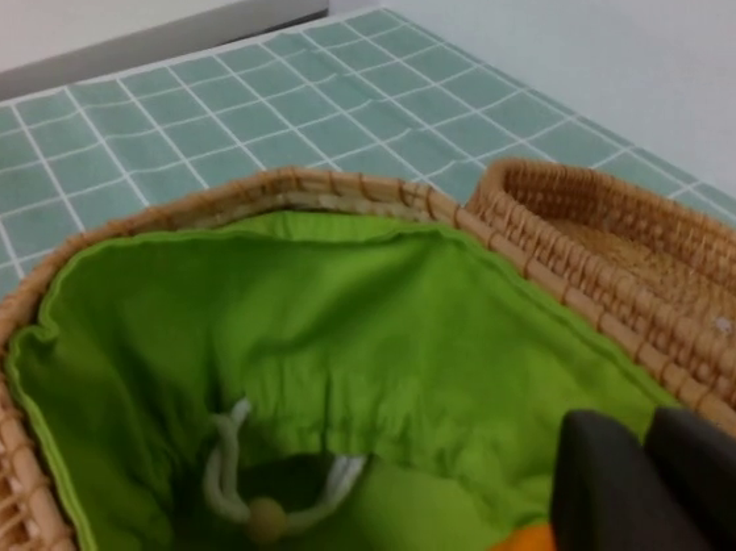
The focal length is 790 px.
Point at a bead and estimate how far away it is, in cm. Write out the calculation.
Location: (265, 518)
Endpoints: (249, 522), (287, 522)
Size in pixels = 287 − 249 = 38 px
Real size ≈ 1.3 cm
Distance from the camera = focal length × real size / size in pixels = 790 × 1.3 / 38 = 27.0 cm
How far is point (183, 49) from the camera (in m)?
0.63
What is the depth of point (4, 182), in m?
0.45
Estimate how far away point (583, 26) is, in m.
0.52
